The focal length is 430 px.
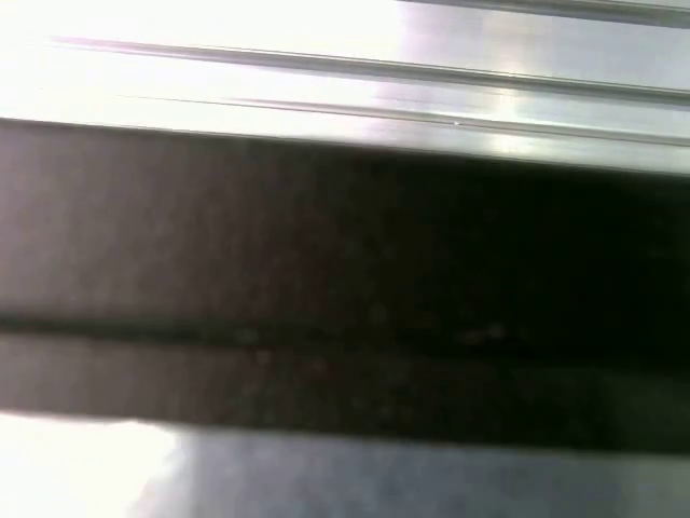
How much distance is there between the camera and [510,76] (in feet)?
0.647

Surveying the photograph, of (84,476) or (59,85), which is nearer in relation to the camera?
(84,476)

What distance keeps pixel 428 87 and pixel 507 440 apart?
15.3 cm

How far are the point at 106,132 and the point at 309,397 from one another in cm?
14.0

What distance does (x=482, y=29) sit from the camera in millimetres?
197

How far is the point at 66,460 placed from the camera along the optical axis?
0.154 meters

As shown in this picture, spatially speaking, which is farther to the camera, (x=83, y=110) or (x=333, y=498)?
(x=83, y=110)

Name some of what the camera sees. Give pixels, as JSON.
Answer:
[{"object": "dark band", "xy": [345, 281]}]

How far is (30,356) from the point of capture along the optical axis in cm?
15.3

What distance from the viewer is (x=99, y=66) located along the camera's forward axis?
189 millimetres

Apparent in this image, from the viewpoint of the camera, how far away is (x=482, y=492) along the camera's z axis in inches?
6.15

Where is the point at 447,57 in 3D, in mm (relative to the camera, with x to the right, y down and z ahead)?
(48, -96, 196)

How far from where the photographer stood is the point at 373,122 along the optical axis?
0.196m

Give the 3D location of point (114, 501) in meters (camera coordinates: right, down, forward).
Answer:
(-0.084, 0.087, 0.155)

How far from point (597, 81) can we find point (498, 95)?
0.155 feet

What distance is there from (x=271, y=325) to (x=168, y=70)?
5.04 inches

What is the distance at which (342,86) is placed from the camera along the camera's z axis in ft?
0.644
